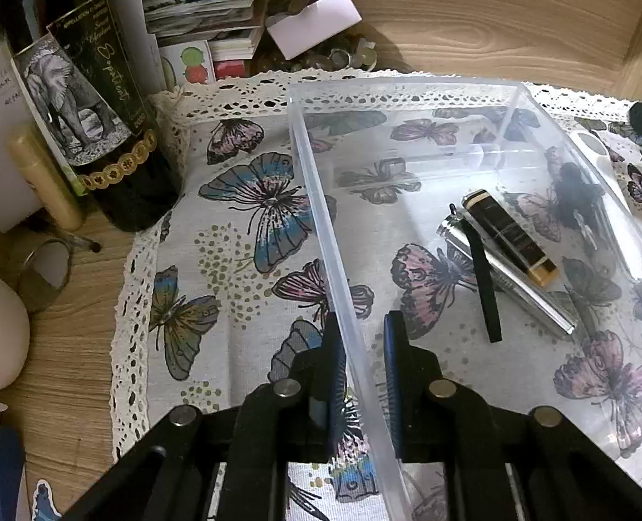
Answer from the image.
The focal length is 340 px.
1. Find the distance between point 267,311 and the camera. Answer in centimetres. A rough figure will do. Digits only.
19
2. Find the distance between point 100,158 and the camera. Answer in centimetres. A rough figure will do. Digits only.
17
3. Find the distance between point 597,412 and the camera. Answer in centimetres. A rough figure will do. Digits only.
13
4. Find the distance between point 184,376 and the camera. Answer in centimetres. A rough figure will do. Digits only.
17
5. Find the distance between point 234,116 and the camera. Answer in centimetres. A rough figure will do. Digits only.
24
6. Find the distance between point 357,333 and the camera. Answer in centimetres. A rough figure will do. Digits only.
10
